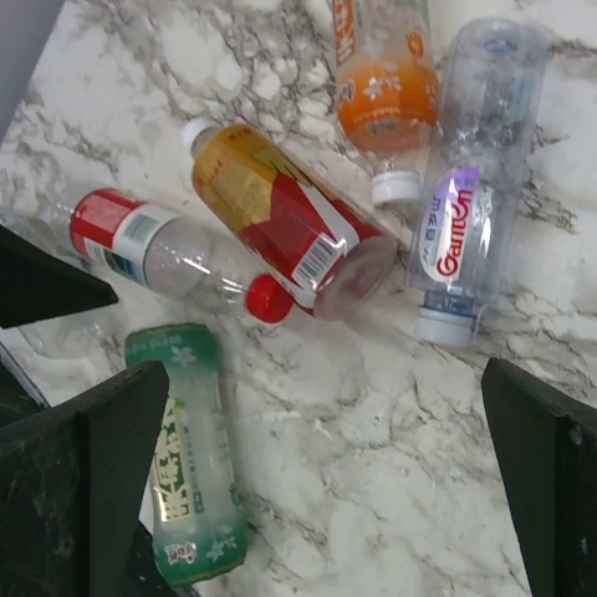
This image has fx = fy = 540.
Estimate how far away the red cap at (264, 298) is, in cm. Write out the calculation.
Physical size ≈ 3.3 cm
Opposite edges: (250, 285), (286, 318)
Size in pixels = √((286 - 250)² + (318 - 285)²) = 49 px
Depth = focal length · physical size / size in pixels = 540 · 3.3 / 49 = 36.4 cm
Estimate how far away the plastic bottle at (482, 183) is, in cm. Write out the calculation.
Physical size ≈ 5.3 cm
Opposite edges: (428, 172), (520, 191)
Size in pixels = √((520 - 428)² + (191 - 172)²) = 94 px
Depth = focal length · physical size / size in pixels = 540 · 5.3 / 94 = 30.4 cm
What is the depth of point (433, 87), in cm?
31.6
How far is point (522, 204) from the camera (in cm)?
32.8
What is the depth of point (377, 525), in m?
0.356
